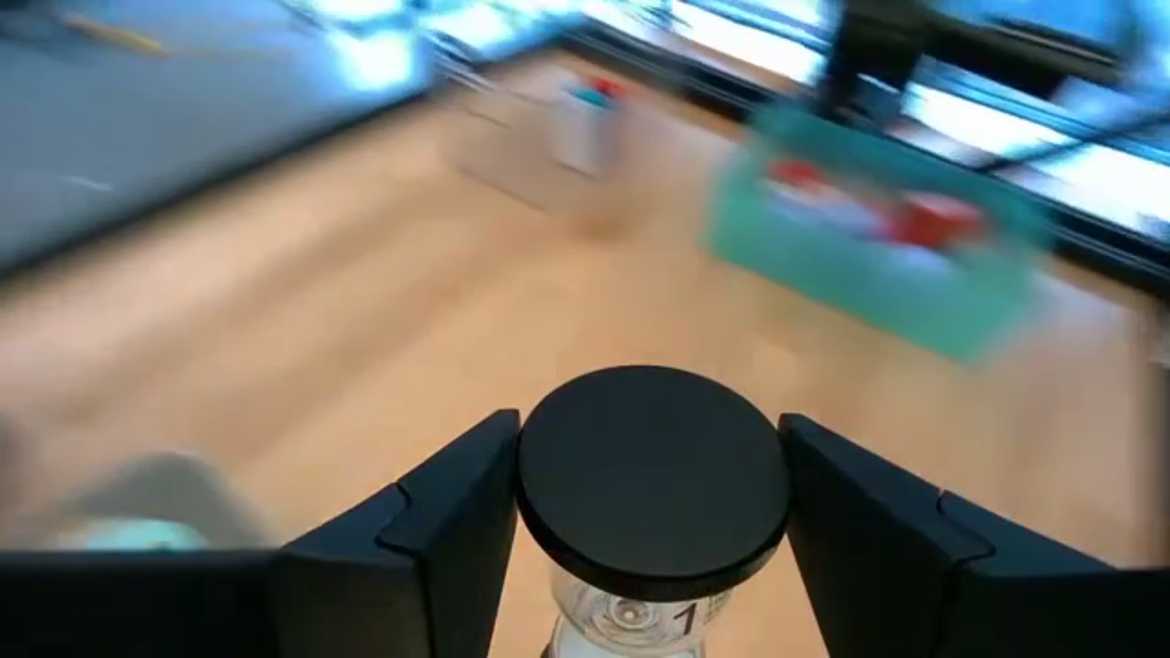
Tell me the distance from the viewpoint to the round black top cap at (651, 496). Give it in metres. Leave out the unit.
0.09

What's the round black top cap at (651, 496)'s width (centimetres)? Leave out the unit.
4

